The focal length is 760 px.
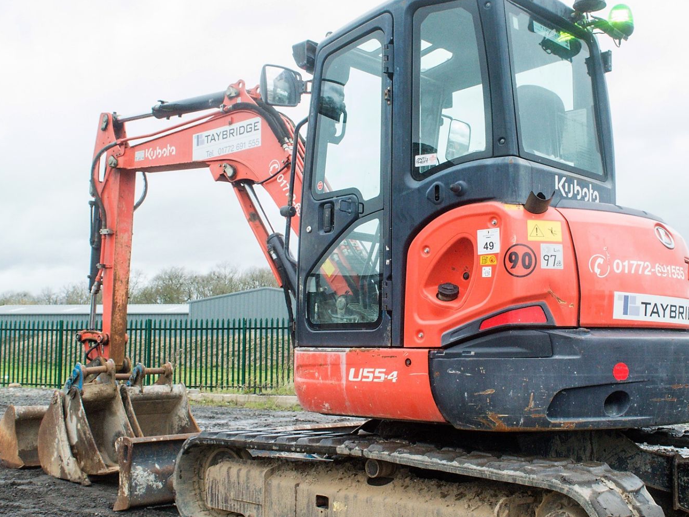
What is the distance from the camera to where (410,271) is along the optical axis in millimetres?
3937

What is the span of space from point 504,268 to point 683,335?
4.01ft

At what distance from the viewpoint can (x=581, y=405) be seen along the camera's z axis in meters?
3.48

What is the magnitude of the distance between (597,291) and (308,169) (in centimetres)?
197

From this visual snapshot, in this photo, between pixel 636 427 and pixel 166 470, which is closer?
pixel 636 427

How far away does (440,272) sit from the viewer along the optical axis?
3.85 meters

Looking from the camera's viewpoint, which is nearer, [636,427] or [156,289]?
[636,427]

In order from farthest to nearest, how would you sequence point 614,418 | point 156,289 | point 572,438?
point 156,289 → point 572,438 → point 614,418

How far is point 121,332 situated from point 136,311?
37.7 meters

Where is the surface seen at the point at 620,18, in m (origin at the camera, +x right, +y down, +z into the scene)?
(1.57, -1.36, 4.28)

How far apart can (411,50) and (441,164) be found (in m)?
0.68

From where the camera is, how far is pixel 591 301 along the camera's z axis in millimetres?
3583

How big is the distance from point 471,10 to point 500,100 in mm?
567

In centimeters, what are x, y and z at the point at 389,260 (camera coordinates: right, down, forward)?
(24, 1, 407)

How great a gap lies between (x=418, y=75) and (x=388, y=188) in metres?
0.64

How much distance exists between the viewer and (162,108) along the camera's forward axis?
7.24m

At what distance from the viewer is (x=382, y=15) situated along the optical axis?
4366mm

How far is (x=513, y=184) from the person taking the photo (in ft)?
12.1

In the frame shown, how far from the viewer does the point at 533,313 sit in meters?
3.49

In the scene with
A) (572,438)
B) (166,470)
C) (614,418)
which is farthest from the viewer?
(166,470)

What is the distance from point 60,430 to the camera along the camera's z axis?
6576 mm

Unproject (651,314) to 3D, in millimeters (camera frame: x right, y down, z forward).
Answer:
(1578, 285, 3797)

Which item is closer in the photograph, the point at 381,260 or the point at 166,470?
the point at 381,260
